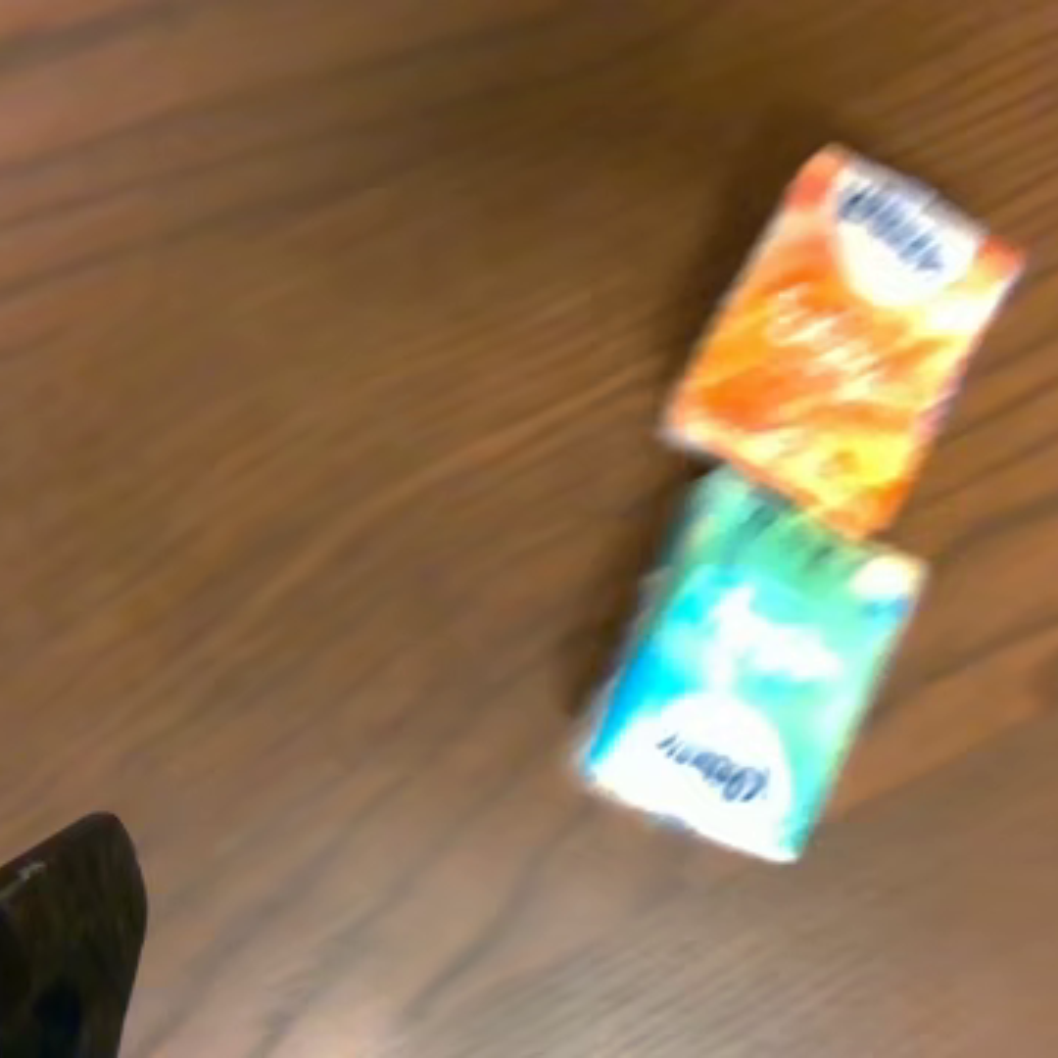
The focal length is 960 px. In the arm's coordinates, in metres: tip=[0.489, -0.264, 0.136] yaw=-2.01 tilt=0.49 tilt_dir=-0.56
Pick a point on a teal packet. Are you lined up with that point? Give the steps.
Teal packet: pixel (777, 606)
Going straight down, the gripper lands at: (546, 696)
Error right in the picture: about 0.050 m
Error up in the picture: about 0.023 m
Picture right, in the arm's axes = (cos(yaw), sin(yaw)) = (cos(-2.01), sin(-2.01)) = (-0.425, -0.905)
Picture up, in the arm's axes = (-sin(yaw), cos(yaw)) = (0.905, -0.425)
Move = error right * picture right + error up * picture up = 0.050 * (-0.425, -0.905) + 0.023 * (0.905, -0.425) = (0.000, -0.055) m
New position = tip + move = (0.489, -0.264) + (0.000, -0.055) = (0.489, -0.319) m
Distance to move = sqrt(0.000^2 + (-0.055)^2) = 0.055 m
Lined up (within 0.02 m)? 0.055 >= 0.02, so no
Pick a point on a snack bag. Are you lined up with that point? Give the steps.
Snack bag: pixel (874, 280)
Going straight down, the gripper lands at: (546, 696)
Error right in the picture: about 0.070 m
Error up in the picture: about 0.095 m
Picture right, in the arm's axes = (cos(yaw), sin(yaw)) = (cos(-2.01), sin(-2.01)) = (-0.425, -0.905)
Picture up, in the arm's axes = (-sin(yaw), cos(yaw)) = (0.905, -0.425)
Move = error right * picture right + error up * picture up = 0.070 * (-0.425, -0.905) + 0.095 * (0.905, -0.425) = (0.056, -0.104) m
New position = tip + move = (0.489, -0.264) + (0.056, -0.104) = (0.545, -0.368) m
Distance to move = sqrt(0.056^2 + (-0.104)^2) = 0.118 m
Lined up (within 0.02 m)? 0.118 >= 0.02, so no
